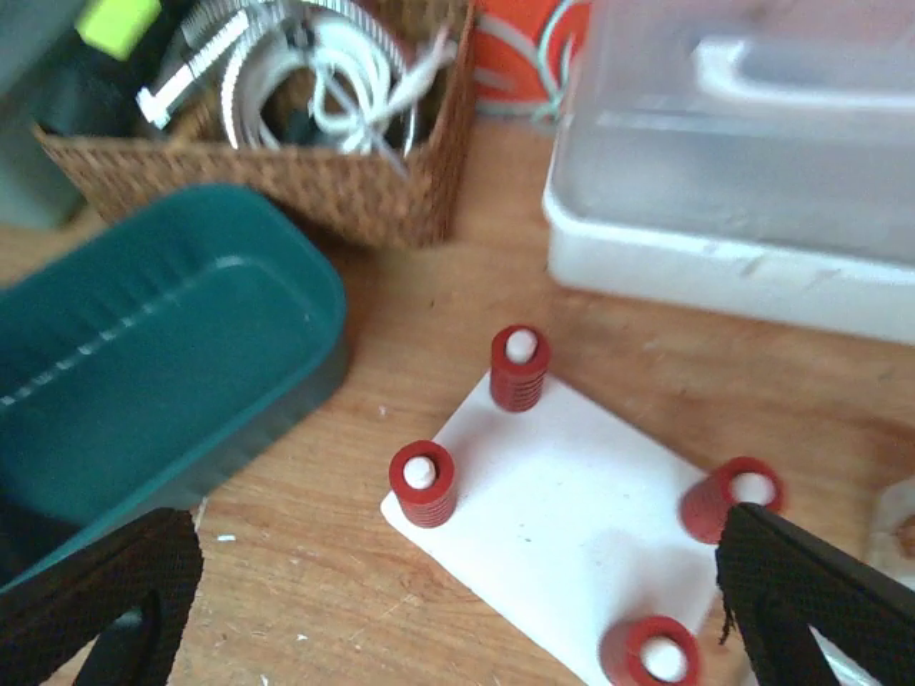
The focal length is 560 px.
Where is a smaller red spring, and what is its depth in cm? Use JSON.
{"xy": [431, 506], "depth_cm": 25.2}
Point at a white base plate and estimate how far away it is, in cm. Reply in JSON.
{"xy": [564, 535], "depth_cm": 28.5}
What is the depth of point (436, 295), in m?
0.377
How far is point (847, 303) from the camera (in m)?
0.316
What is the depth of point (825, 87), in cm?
25.9
